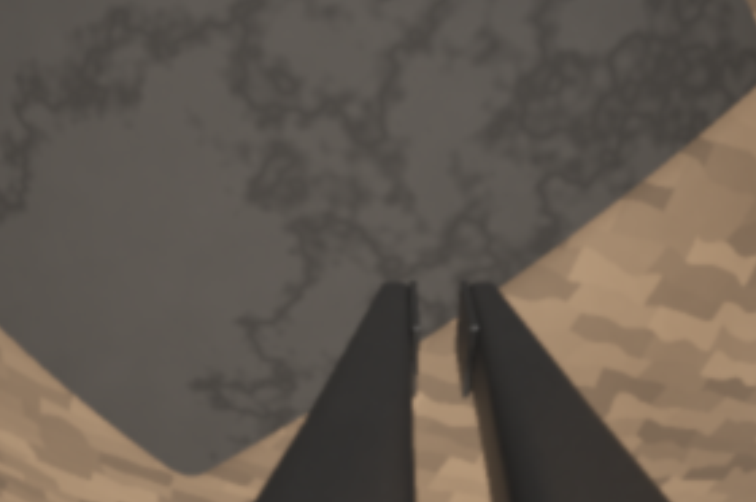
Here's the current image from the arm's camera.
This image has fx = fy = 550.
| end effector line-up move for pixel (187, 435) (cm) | left 8.7 and down 9.4 |
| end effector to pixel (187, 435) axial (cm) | 4.6 |
